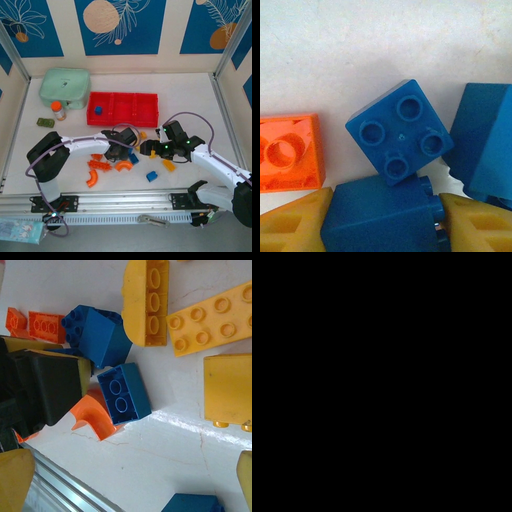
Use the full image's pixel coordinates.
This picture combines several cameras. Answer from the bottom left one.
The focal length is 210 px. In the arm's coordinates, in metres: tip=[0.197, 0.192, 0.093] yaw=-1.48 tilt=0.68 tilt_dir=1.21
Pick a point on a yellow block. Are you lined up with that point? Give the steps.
Yellow block: pixel (236, 389)
Going straight down, the gripper lands at: (198, 413)
Error right in the picture ≈ 0.030 m
Error up in the picture ≈ 0.028 m
Picture right, in the arm's axes = (cos(yaw), sin(yaw)) = (cos(-1.48), sin(-1.48)) = (0.091, -0.996)
Picture up, in the arm's axes = (-sin(yaw), cos(yaw)) = (0.996, 0.091)
Move = error right × picture right + error up × picture up = 0.030 × (0.091, -0.996) + 0.028 × (0.996, 0.091) = (0.031, -0.027) m
New position = tip + move = (0.197, 0.192) + (0.031, -0.027) = (0.228, 0.165) m
Distance to move = √(0.031² + (-0.027)²) = 0.041 m
Lined up (within 0.02 m)? 0.041 ≥ 0.02, so no
